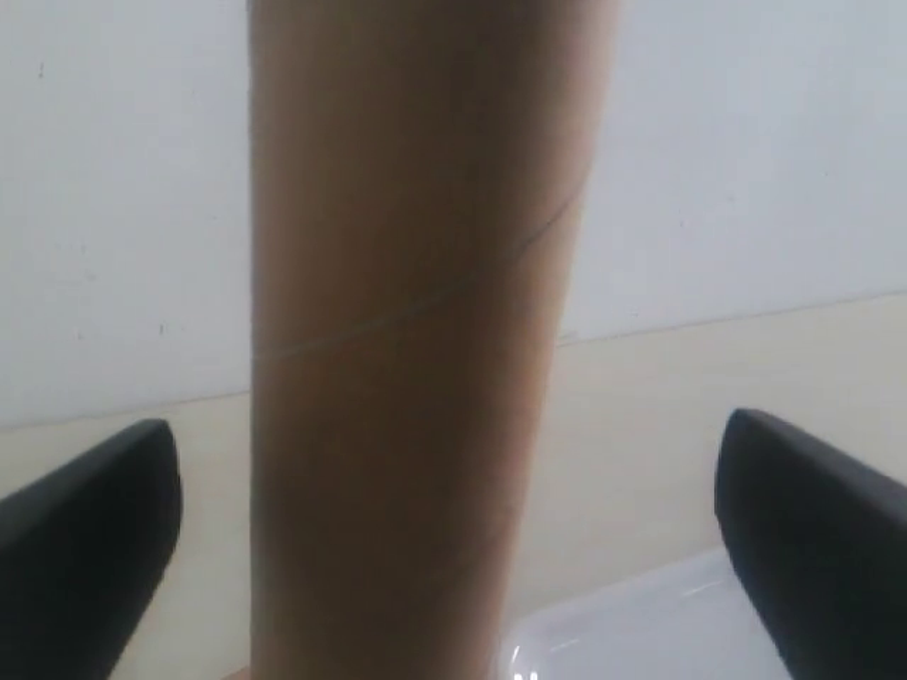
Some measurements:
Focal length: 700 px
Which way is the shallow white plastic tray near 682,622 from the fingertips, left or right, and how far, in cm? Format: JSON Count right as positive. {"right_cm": 9.0}
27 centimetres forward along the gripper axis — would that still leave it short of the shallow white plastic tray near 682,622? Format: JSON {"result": false}
